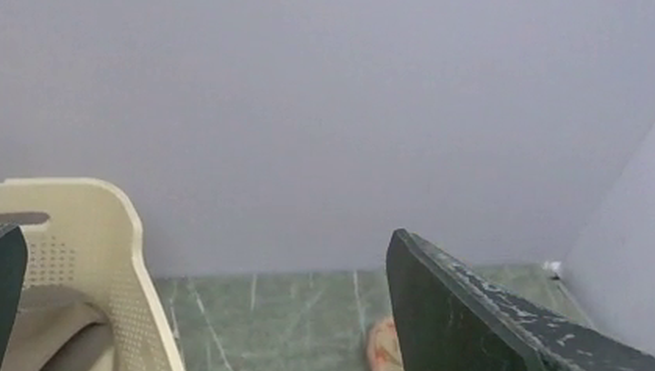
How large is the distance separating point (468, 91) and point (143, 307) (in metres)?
0.46

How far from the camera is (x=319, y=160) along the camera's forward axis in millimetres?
829

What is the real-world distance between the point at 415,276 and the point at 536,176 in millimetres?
899

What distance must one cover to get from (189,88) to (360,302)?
0.39 metres

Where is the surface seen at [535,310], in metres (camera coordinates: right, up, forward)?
(0.030, -0.018, 0.105)

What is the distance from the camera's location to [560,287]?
1095mm

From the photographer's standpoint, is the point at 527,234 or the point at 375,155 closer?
the point at 375,155

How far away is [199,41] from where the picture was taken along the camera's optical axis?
0.67 meters

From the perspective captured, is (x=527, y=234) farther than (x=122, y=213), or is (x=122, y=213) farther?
(x=527, y=234)

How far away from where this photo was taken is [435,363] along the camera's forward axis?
0.391 feet

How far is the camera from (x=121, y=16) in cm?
62.4

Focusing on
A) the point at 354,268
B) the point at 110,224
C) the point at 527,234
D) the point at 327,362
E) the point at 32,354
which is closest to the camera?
the point at 32,354

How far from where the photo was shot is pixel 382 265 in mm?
998

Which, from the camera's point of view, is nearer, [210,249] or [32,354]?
[32,354]

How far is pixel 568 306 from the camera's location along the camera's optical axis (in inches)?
41.88

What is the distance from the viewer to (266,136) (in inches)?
30.71

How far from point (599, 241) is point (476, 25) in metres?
0.47

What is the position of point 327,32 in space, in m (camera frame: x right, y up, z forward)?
(-0.002, 0.163, 0.719)

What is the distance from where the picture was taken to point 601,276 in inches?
42.74

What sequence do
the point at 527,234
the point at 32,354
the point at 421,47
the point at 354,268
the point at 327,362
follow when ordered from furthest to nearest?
the point at 527,234 > the point at 354,268 > the point at 327,362 > the point at 421,47 > the point at 32,354

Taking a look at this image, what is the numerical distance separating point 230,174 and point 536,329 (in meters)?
0.72

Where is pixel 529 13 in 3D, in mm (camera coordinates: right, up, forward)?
(226, 196, 798)

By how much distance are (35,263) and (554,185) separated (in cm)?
71.2
